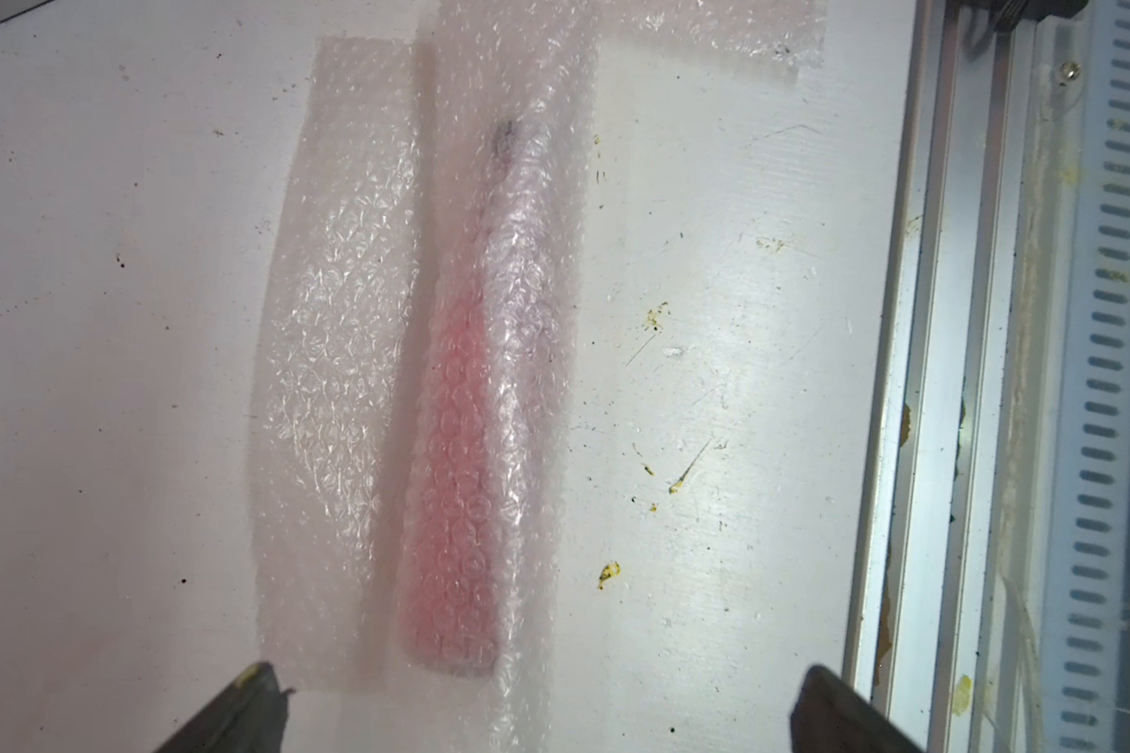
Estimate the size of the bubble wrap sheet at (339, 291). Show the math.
Physical size ~ 29.6 cm
Opposite edges: (317, 688), (353, 39)
Size in pixels = sqrt((353 - 317)**2 + (688 - 39)**2) = 650 px
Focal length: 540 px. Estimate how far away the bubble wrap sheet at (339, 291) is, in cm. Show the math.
Distance from the camera = focal length * physical size / size in pixels = 540 * 29.6 / 650 = 24.6 cm
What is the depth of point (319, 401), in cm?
25.6
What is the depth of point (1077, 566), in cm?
25.9
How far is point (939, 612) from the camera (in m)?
0.26
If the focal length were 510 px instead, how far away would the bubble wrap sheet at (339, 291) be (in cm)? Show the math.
Distance from the camera = focal length * physical size / size in pixels = 510 * 29.6 / 650 = 23.2 cm
